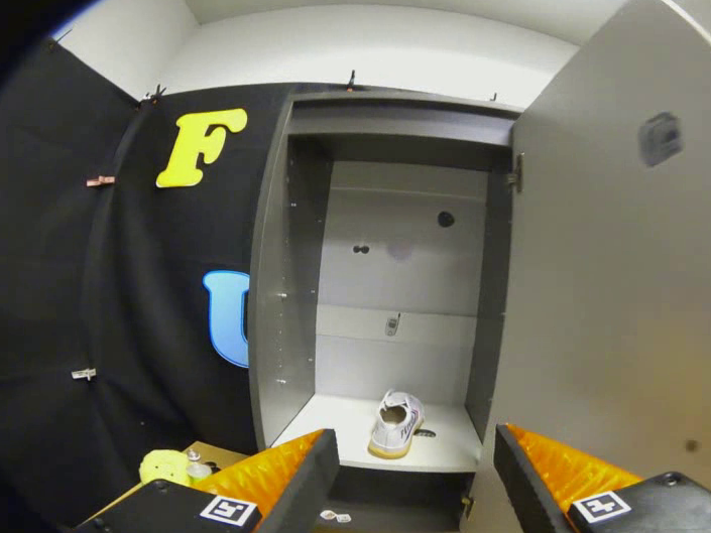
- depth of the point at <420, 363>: 645 mm
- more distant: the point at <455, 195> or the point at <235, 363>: the point at <235, 363>
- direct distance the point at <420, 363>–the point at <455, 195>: 412 mm
